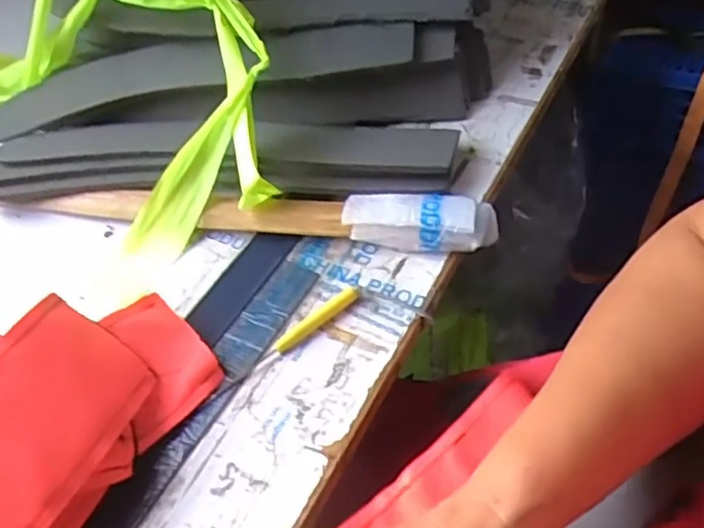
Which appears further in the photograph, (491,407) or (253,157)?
(253,157)

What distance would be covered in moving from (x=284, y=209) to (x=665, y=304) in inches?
12.51

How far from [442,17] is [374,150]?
14.0 cm

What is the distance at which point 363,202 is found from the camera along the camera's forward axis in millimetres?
534

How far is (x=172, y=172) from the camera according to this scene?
0.562 m

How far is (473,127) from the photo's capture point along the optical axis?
0.616 metres

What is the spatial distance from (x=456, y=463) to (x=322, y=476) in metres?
0.087

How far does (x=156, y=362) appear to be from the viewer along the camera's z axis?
0.461 m

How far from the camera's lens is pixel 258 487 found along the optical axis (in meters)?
0.421

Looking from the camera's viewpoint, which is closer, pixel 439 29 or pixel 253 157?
pixel 253 157

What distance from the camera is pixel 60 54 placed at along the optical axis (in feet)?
2.145

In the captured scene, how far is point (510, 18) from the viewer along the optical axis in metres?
0.722

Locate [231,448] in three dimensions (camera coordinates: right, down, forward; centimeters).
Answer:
(-8.1, 12.3, 43.9)

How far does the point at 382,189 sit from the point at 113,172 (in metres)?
0.242

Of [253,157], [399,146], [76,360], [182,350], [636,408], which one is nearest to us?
[636,408]

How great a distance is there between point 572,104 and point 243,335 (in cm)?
55.9

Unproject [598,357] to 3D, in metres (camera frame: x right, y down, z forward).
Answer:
(0.117, 0.044, 0.305)

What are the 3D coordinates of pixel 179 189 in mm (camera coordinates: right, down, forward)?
(-147, -63, 562)

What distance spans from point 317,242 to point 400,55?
0.653ft

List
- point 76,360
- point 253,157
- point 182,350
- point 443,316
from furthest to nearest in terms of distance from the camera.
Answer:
point 443,316
point 253,157
point 182,350
point 76,360

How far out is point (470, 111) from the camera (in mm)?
633

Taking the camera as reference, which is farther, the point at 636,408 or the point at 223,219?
the point at 223,219

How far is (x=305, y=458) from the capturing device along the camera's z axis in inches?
16.92
